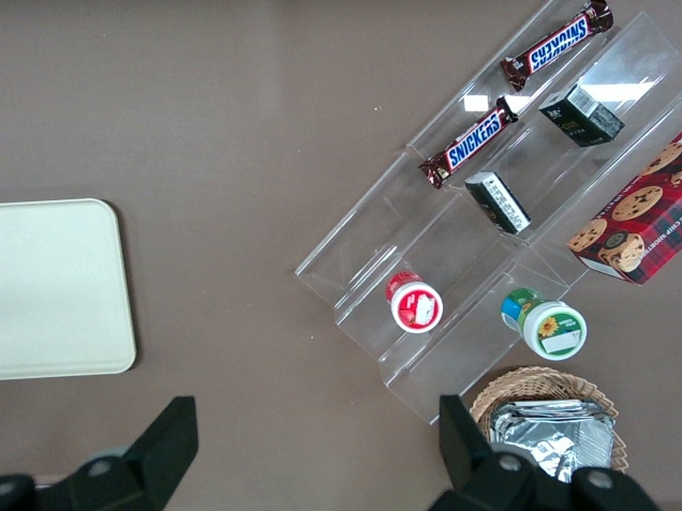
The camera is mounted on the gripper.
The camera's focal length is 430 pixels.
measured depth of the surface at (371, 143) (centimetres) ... 57.2
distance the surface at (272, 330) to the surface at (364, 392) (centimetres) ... 16.3
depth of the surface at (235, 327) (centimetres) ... 61.8
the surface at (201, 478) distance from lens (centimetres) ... 66.2
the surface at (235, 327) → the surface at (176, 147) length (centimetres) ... 26.3
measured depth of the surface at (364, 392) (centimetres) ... 62.9
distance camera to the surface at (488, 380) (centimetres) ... 62.3
